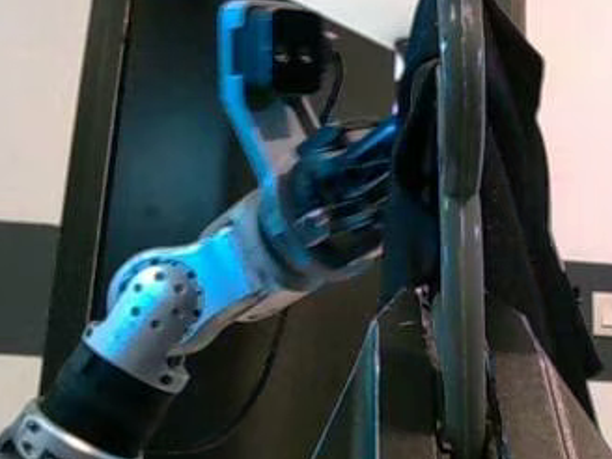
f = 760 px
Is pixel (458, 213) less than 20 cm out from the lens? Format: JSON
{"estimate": true}
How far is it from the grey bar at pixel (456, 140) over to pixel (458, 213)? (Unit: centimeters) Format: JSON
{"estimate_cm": 0.7}
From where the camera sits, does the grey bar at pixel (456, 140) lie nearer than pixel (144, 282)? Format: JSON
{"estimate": true}
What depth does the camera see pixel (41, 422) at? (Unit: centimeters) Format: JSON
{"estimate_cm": 39.7}
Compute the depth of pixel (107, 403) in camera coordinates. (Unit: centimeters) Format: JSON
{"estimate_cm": 39.9}
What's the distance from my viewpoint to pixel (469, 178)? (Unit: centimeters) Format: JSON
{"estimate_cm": 7.5}
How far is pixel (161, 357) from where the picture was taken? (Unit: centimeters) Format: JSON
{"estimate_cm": 40.2}
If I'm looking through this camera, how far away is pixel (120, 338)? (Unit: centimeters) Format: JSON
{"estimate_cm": 39.7}
